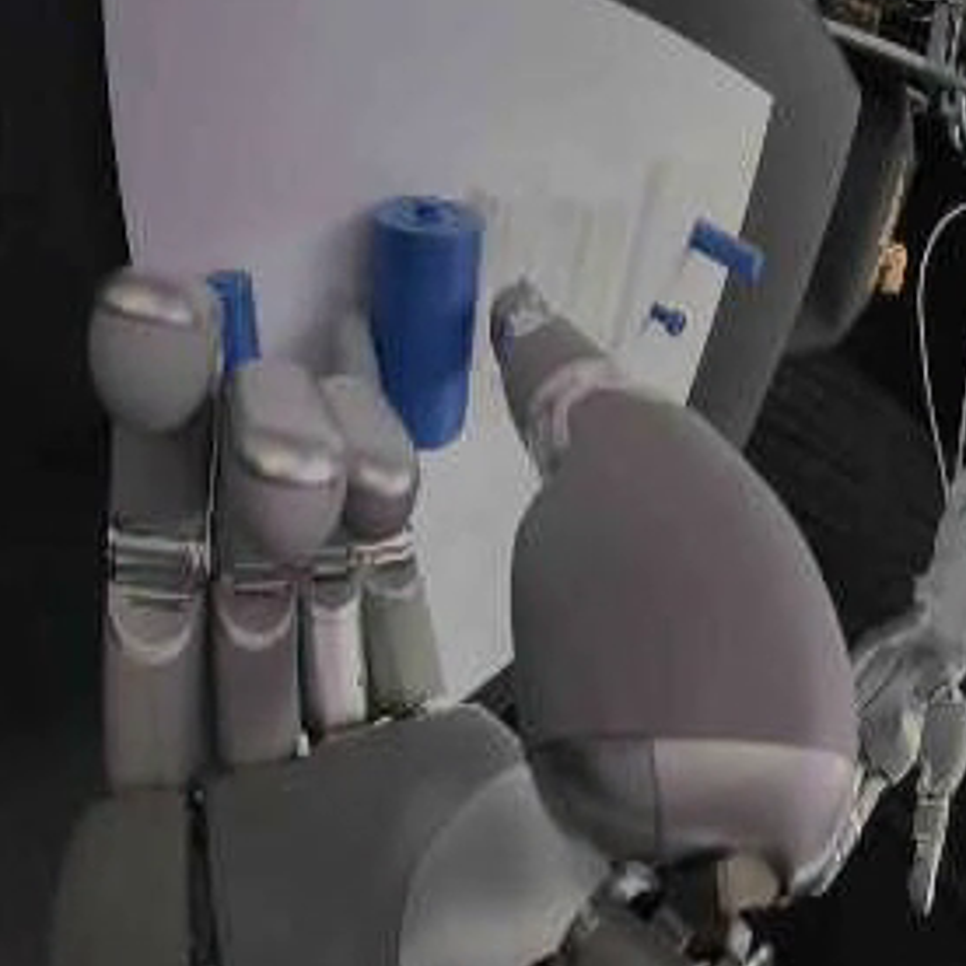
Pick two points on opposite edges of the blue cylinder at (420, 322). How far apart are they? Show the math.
Physical size ≈ 2.9 cm
Opposite edges: (372, 321), (473, 325)
Apparent size = √((473 − 372)² + (325 − 321)²) = 101 px
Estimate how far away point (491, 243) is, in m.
0.156
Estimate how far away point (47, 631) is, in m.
0.128
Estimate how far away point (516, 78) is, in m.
0.142
